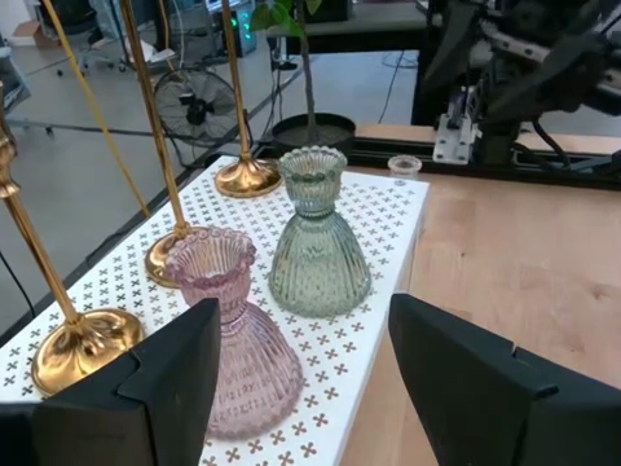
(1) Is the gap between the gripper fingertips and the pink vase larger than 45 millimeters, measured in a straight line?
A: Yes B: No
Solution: A: Yes
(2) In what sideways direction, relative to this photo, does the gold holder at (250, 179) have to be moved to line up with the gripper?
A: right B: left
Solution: A: right
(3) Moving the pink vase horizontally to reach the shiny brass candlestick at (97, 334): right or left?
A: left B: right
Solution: A: left
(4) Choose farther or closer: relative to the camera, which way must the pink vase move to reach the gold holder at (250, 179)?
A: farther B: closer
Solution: A: farther
